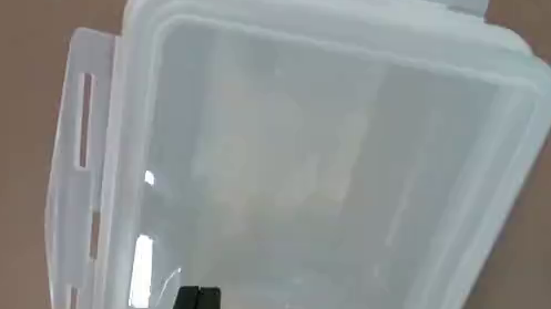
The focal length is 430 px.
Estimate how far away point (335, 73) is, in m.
0.23
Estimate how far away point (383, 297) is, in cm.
26.8
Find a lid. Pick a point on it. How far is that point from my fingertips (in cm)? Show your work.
Where the fingertips would meet: at (199, 305), depth ≈ 15.6 cm
Lid: at (324, 146), depth ≈ 25.1 cm
Ahead = object depth − fingertip depth = 25.1 − 15.6 = 9.5 cm
Right of the fingertips ≈ 6.8 cm
Down from the fingertips ≈ -5.9 cm
Total distance = √(ahead² + right² + down²) = √(9.5² + 6.8² + (-5.9)²) = 13.1 cm
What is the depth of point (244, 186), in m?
0.26
